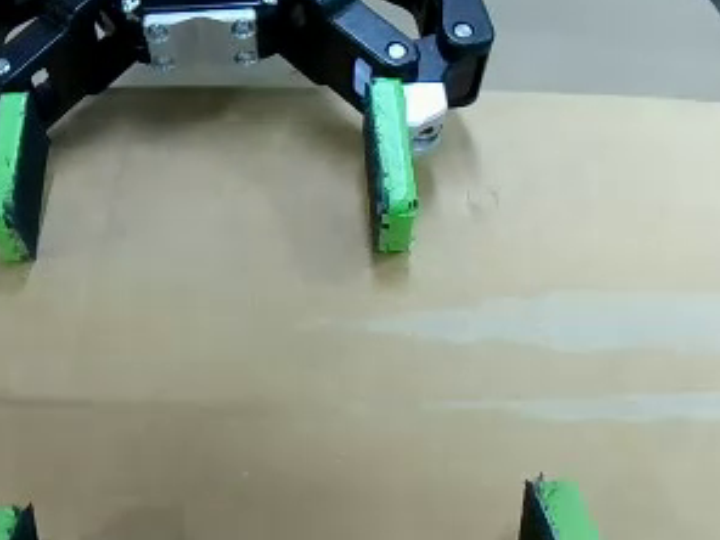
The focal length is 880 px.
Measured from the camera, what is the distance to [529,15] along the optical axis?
1.710ft

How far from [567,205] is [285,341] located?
0.09m

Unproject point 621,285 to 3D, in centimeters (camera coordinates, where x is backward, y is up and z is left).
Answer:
(-21.4, -0.4, -6.6)

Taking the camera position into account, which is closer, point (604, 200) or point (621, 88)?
point (604, 200)

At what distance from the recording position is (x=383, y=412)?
0.18m

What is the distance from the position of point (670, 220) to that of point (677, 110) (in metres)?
0.06

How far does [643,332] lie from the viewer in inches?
8.00

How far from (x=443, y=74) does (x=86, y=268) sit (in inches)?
3.99

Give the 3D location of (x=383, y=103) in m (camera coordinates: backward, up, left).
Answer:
(-0.211, 0.040, -0.006)

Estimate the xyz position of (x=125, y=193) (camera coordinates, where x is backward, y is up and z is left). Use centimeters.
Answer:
(-22.7, 2.0, 6.2)

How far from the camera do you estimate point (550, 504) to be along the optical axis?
13.1 cm

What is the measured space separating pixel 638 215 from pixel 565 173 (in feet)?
0.08

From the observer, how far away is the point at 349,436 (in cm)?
17.7

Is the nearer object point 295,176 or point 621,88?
point 295,176

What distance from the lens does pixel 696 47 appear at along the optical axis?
512 millimetres

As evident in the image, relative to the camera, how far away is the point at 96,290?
201 mm

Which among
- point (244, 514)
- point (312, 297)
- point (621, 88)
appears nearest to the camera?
point (244, 514)

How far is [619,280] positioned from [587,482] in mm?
62

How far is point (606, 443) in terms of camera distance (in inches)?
7.08

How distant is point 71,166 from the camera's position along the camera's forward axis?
0.767 ft

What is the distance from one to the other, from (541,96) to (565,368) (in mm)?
108

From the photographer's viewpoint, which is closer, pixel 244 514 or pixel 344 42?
pixel 244 514

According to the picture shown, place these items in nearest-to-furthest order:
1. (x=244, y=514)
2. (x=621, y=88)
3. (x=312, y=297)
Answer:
(x=244, y=514)
(x=312, y=297)
(x=621, y=88)
